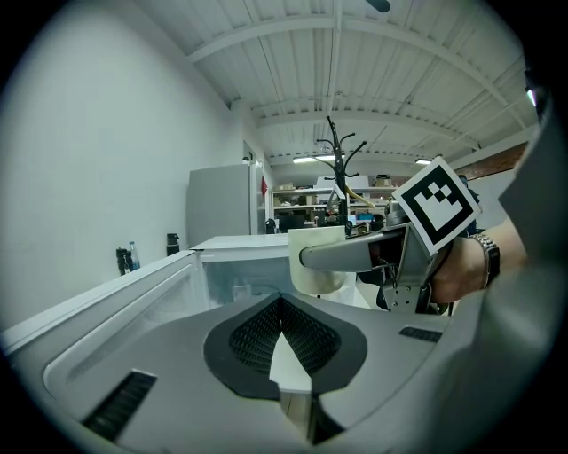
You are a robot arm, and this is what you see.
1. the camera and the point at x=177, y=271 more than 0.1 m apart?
Yes.
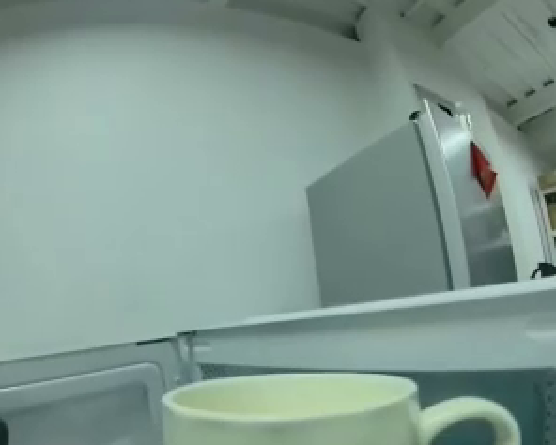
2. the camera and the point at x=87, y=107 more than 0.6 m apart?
Yes.
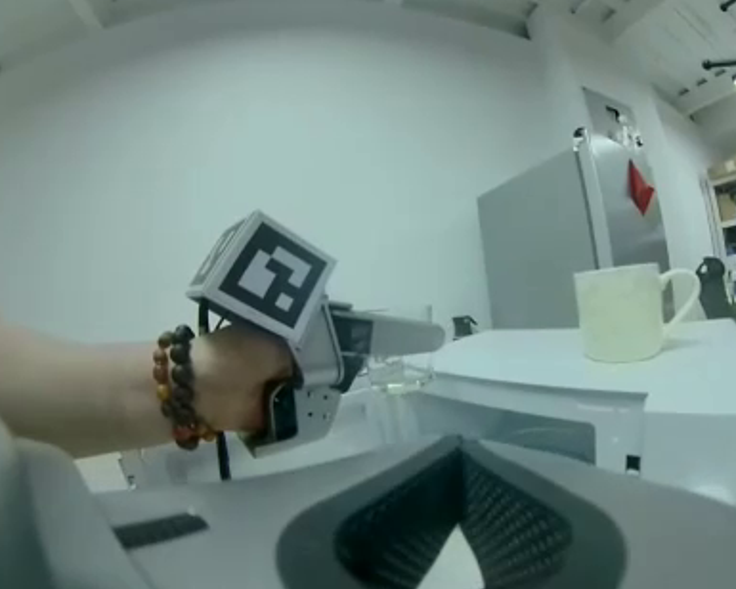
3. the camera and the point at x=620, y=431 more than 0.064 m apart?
Yes.
